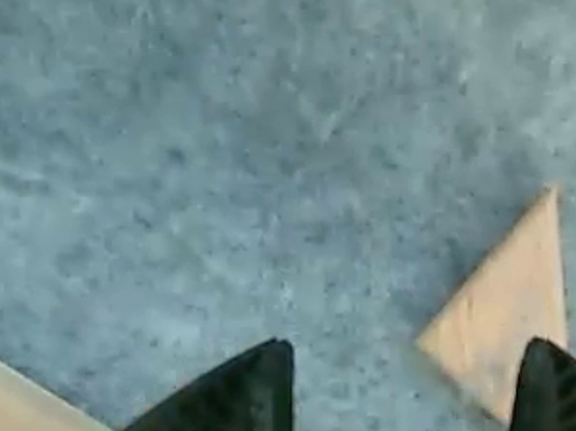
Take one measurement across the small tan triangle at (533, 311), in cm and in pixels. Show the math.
Actual size ≈ 2.0 cm
Edges: (480, 265), (568, 340)
Size in the image = √((568 − 480)² + (340 − 265)²) = 116 px
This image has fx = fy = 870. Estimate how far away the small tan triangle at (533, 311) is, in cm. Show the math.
Distance = focal length × actual size ÷ size in the image = 870 × 2.0 ÷ 116 = 15.0 cm
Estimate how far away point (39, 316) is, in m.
0.15
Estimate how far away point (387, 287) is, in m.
0.15
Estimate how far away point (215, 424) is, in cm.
10.4
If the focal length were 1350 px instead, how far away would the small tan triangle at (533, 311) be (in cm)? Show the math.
Distance = focal length × actual size ÷ size in the image = 1350 × 2.0 ÷ 116 = 23.3 cm
